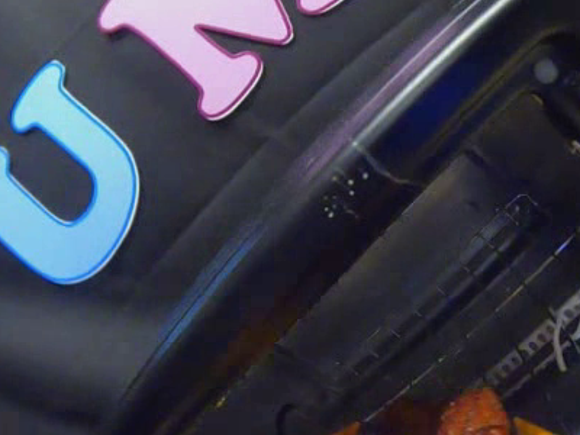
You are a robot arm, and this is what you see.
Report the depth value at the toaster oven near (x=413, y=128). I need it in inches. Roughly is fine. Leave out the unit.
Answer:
3
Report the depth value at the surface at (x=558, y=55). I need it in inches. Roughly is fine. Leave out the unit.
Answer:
3
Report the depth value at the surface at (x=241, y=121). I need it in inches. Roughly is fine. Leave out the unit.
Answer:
25
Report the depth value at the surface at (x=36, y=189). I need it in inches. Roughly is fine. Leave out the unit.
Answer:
27
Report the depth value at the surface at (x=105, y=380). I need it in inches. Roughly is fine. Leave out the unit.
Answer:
28
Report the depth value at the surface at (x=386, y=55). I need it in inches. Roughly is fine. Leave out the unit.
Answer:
24
